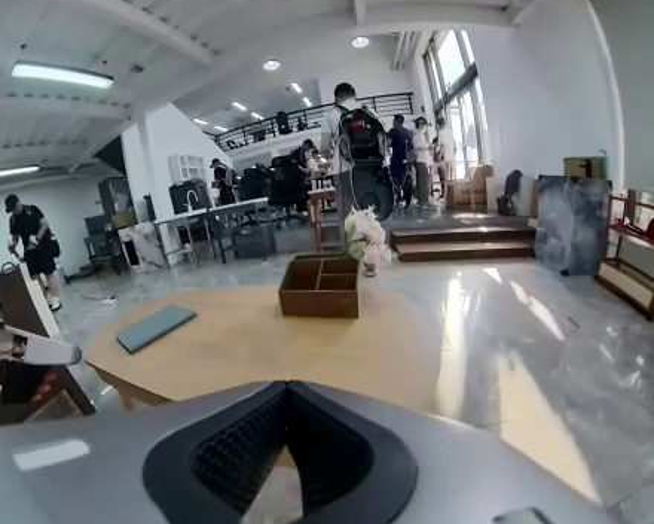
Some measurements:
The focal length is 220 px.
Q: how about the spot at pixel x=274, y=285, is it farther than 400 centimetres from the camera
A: Nope.
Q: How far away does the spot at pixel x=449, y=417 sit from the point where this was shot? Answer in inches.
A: 24.9 inches.
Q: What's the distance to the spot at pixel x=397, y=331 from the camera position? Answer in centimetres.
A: 44.5 centimetres.
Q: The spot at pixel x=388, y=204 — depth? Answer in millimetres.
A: 1686 millimetres.
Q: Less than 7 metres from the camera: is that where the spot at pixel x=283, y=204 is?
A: Yep.
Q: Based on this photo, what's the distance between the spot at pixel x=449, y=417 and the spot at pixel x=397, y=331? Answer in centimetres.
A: 50.8 centimetres.
